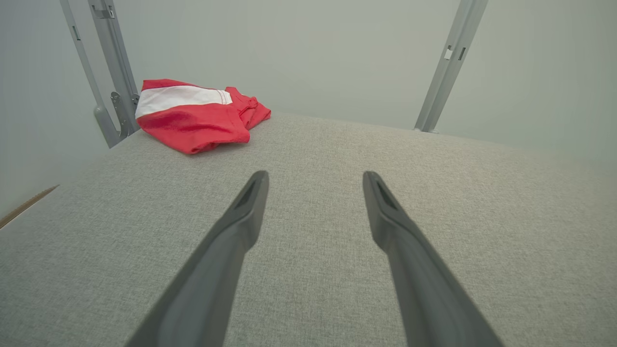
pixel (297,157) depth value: 33.1 cm.
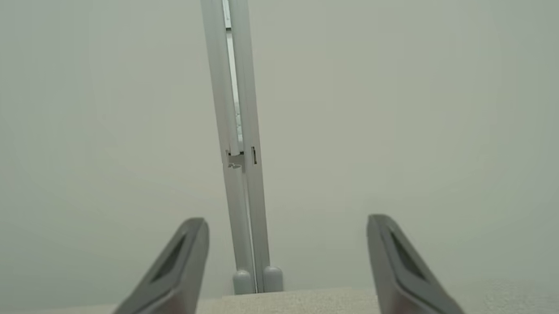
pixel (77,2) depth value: 70.1 cm.
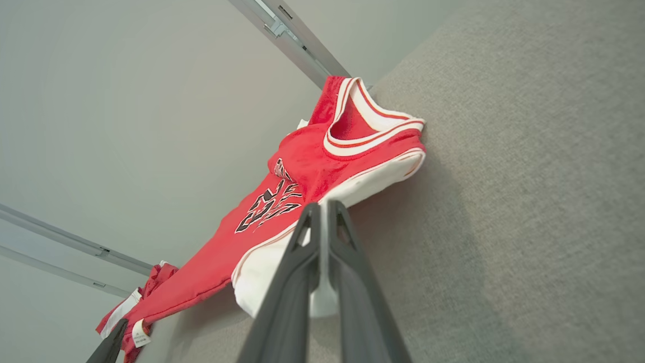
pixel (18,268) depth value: 76.0 cm.
